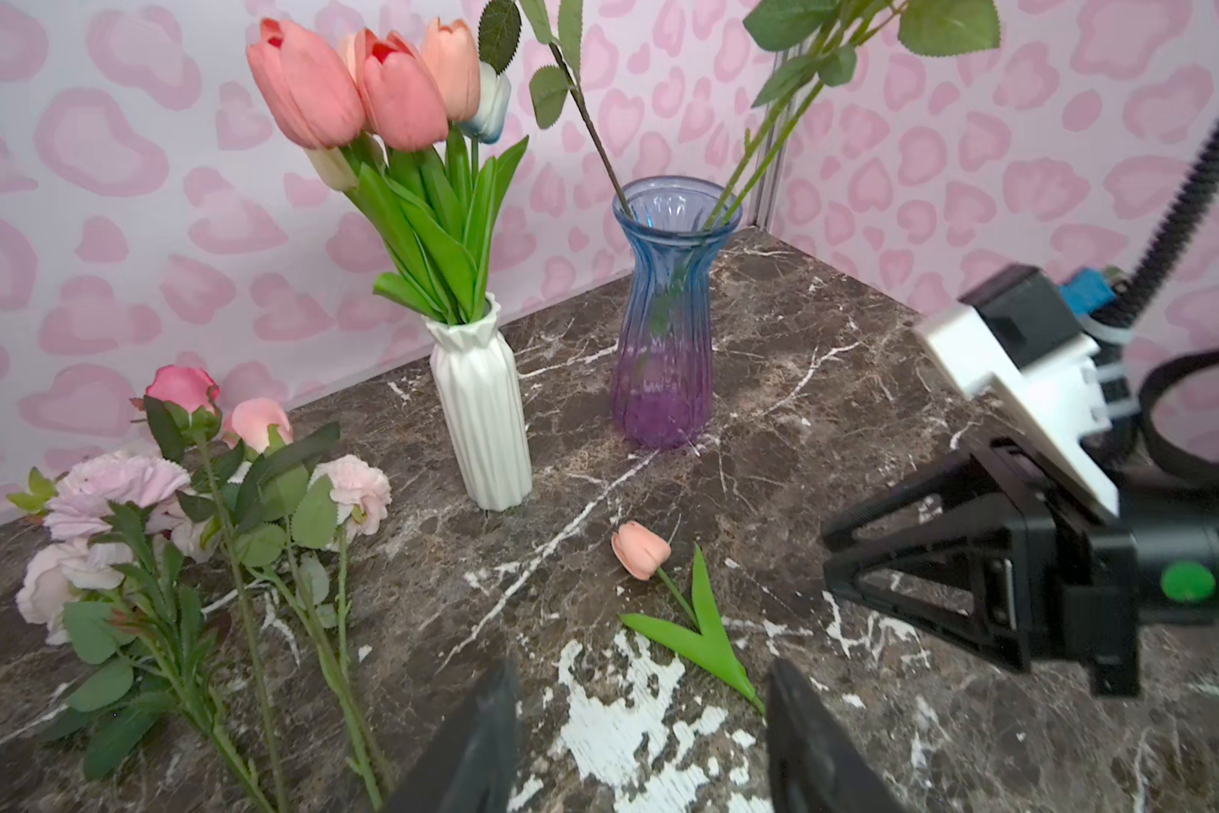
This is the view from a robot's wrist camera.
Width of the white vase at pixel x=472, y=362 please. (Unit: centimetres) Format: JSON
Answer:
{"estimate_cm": 5.6}
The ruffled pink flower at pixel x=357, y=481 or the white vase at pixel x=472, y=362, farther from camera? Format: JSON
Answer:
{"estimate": "ruffled pink flower"}
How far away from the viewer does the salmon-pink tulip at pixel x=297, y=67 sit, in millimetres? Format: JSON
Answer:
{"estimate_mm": 203}
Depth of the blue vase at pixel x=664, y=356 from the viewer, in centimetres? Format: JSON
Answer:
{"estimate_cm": 44.4}
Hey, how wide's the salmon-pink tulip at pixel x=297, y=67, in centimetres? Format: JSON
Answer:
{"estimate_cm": 3.4}
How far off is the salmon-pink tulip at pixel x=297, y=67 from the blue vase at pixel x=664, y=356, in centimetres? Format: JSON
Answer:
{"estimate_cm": 30.2}
